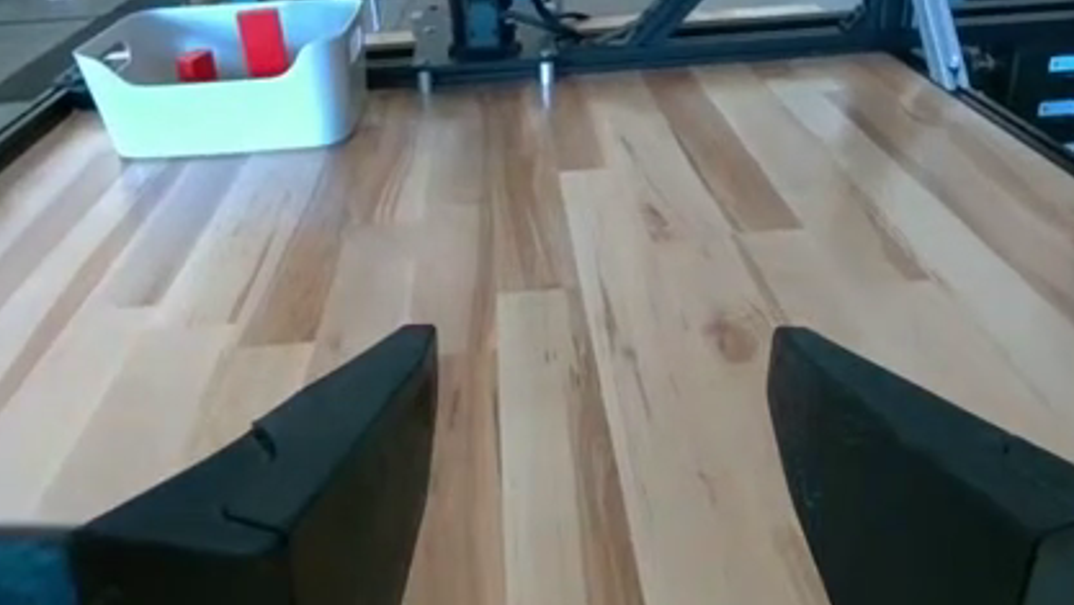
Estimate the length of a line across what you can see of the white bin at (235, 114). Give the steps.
Physical span ≈ 19.2 cm
Opposite edges: (88, 89), (360, 69)
Apparent span = √((360 - 88)² + (89 - 69)²) = 273 px
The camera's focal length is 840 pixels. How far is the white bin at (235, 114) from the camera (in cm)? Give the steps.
Distance from the camera = focal length · physical span / apparent span = 840 · 19.2 / 273 = 59.1 cm
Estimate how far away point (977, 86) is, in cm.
77.7
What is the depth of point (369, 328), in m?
0.414
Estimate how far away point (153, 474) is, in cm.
33.0
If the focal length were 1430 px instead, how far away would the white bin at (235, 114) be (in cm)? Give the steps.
Distance from the camera = focal length · physical span / apparent span = 1430 · 19.2 / 273 = 100.6 cm
